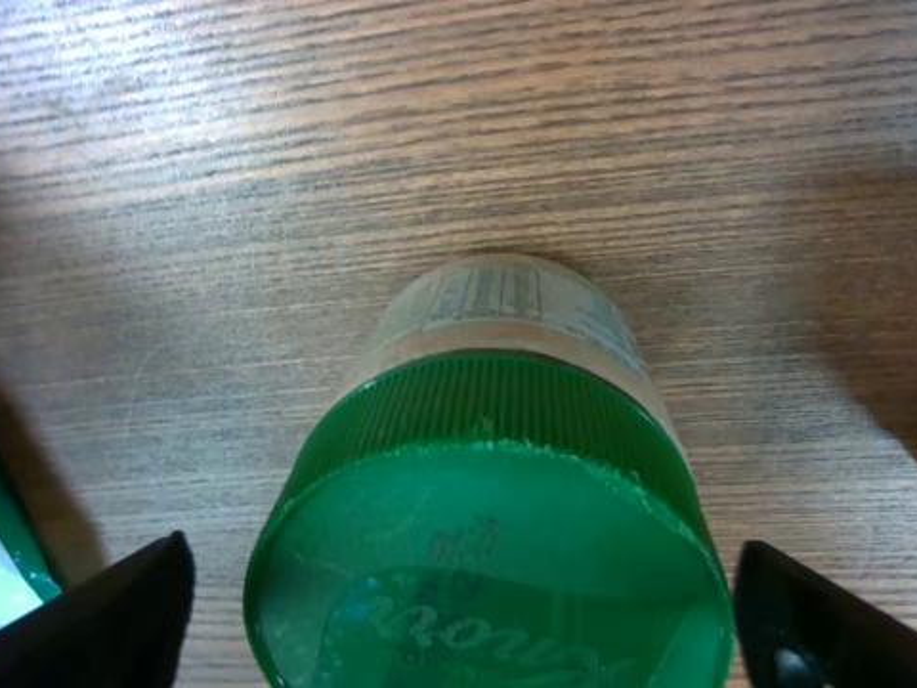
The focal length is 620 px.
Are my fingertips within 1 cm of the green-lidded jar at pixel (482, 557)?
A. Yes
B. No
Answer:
B
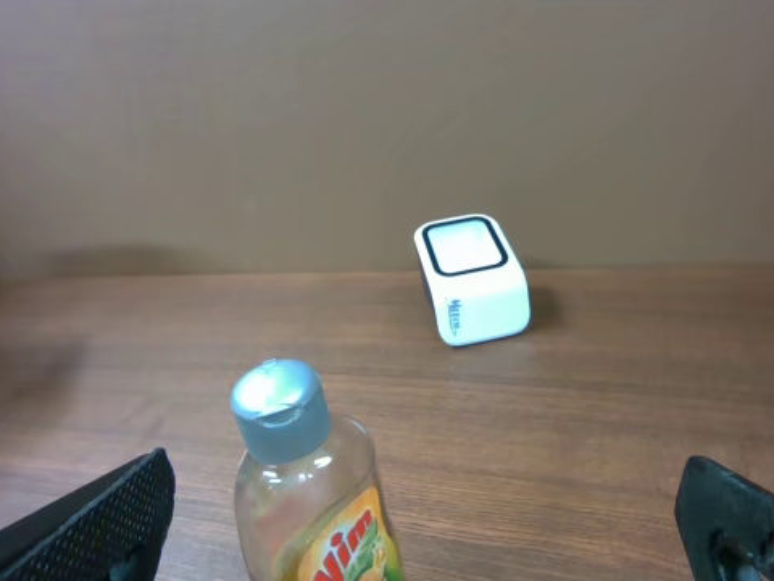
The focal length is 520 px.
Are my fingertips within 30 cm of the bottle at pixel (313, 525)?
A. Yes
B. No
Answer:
A
